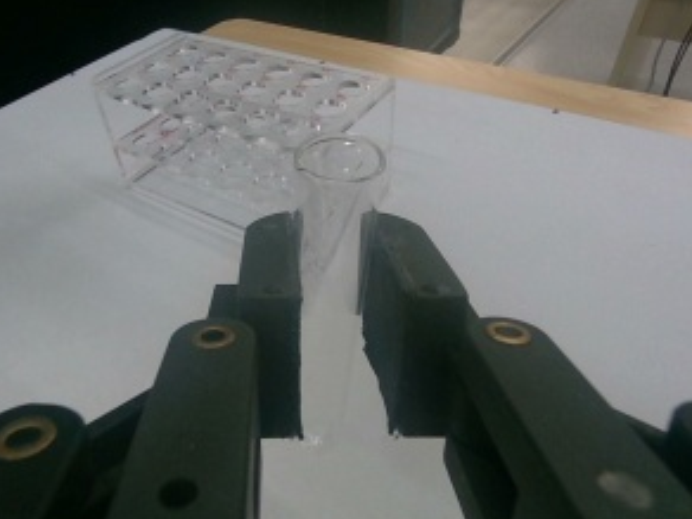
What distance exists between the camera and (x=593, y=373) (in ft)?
0.76

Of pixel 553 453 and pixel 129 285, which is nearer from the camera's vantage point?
pixel 553 453

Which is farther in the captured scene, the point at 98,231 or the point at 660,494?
the point at 98,231

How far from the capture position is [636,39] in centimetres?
138.2

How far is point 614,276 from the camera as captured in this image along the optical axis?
271mm

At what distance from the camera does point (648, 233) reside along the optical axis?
0.29 m

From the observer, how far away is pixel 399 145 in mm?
359

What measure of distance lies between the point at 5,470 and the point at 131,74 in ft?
0.95

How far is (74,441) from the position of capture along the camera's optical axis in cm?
5.4

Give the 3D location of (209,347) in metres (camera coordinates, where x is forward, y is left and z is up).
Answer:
(0.070, 0.019, -0.012)

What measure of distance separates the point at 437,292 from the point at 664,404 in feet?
0.62

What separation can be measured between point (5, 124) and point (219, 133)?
10.27 inches

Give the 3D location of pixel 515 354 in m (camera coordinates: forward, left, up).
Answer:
(0.073, -0.023, -0.013)

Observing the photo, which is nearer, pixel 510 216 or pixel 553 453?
pixel 553 453

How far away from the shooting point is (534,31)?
2.27 m

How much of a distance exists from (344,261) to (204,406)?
0.133ft

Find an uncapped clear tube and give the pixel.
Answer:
(337, 176)

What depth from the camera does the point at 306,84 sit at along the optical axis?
0.913 ft
